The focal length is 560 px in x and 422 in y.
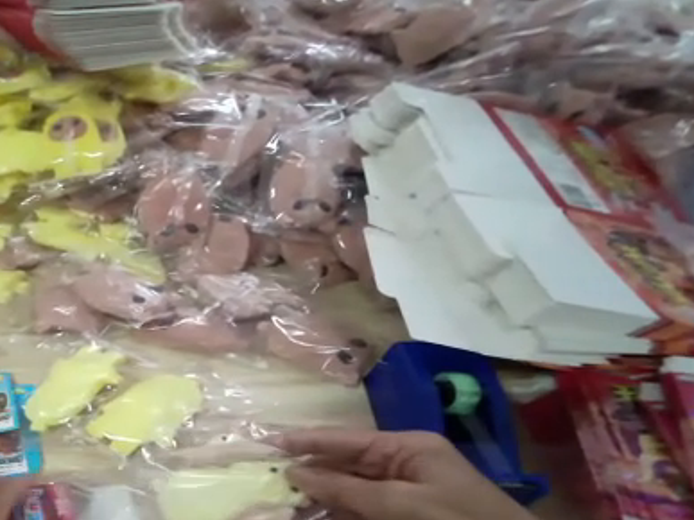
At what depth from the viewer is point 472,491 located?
28.1 cm

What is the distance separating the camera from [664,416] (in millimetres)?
489

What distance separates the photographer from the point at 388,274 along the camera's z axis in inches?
19.58

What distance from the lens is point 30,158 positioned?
499mm

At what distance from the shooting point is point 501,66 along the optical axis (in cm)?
72.7

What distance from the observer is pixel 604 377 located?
518mm

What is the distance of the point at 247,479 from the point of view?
0.992ft

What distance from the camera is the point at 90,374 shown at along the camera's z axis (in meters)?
0.40

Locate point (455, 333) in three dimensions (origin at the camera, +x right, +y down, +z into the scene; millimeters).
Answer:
(71, 71, 473)

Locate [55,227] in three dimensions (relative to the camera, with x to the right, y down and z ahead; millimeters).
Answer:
(-284, -59, 560)

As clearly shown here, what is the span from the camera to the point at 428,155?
1.916ft

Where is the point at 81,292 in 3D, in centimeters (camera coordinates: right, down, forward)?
(-22.4, 2.9, 48.8)
